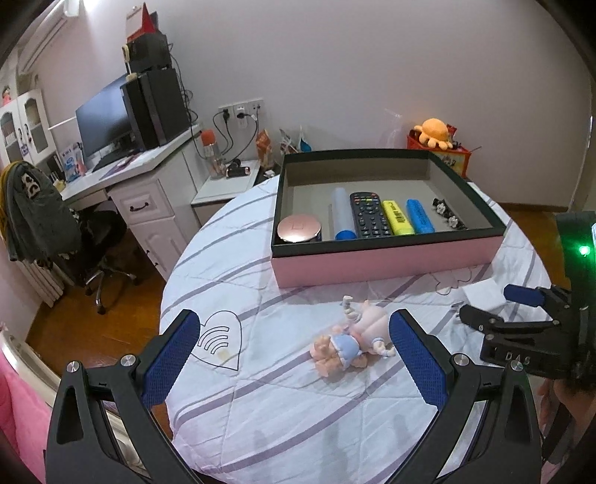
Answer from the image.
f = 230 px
**How distant is point (470,254) from point (167,187)? (in m) Round it. Tell me briefly.**
approx 0.97 metres

**How distant is point (300,164) from point (356,386)? (in m) Round it. Tell me briefly.**
approx 0.34 metres

**How distant is point (128,185) from point (286,329)? (in m) Round it. Tell me briefly.**
approx 0.91 metres

**Can you tell me whether point (128,185) or point (470,254) is closer to the camera? Answer in a sentence.**
Point (470,254) is the nearer one.

**what depth is point (167,187) at
(in m) Round it. Tell me briefly.**
Around 0.82 metres.

**How far back from the lens is point (114,210)? (in m) Round it. Tell me briefly.**
1.14 metres from the camera.

**Of point (286,329) and point (300,164), which lies nearer to the camera? Answer in a sentence.**
Point (286,329) is nearer.

